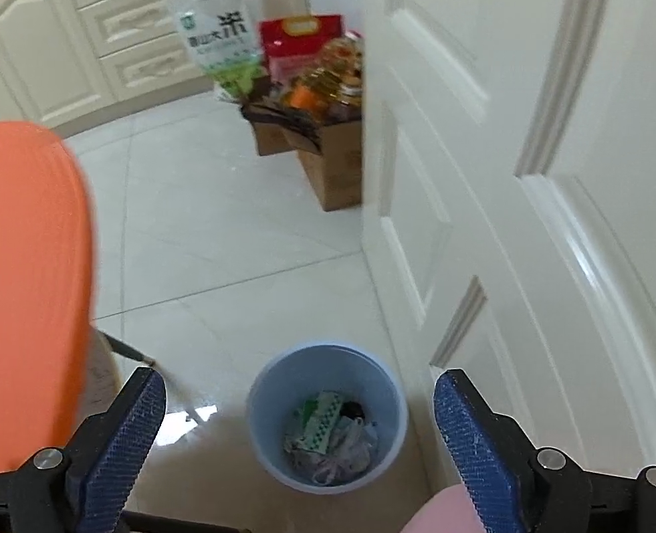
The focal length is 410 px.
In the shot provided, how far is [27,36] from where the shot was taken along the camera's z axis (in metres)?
1.03

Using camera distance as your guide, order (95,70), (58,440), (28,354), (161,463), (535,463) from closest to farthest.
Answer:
1. (535,463)
2. (58,440)
3. (28,354)
4. (161,463)
5. (95,70)

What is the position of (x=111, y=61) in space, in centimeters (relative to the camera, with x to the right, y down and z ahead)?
(-80.4, -78.4, 126.8)

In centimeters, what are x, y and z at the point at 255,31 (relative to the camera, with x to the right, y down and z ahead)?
(-24.0, -82.0, 125.7)

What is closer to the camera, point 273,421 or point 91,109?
point 273,421

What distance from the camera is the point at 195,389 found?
896mm

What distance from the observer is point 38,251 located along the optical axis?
0.23 meters

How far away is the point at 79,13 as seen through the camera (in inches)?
41.58

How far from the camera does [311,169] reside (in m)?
1.13

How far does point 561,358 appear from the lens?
0.905 ft

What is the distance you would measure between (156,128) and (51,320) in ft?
4.72

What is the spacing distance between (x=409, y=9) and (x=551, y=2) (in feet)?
0.89

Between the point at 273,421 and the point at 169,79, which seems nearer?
the point at 273,421

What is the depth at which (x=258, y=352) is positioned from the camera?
94.6cm

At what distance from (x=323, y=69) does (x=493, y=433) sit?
1.03m

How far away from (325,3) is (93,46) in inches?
33.84

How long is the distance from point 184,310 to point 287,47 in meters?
0.79

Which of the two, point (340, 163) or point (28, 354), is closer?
point (28, 354)

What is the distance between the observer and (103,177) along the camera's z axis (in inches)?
51.16

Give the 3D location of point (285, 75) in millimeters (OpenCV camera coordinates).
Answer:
(-118, -568, 1136)

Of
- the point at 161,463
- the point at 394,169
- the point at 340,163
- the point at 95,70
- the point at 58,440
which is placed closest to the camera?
the point at 58,440

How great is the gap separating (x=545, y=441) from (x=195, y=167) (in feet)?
4.17

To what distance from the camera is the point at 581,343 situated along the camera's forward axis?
0.25 metres
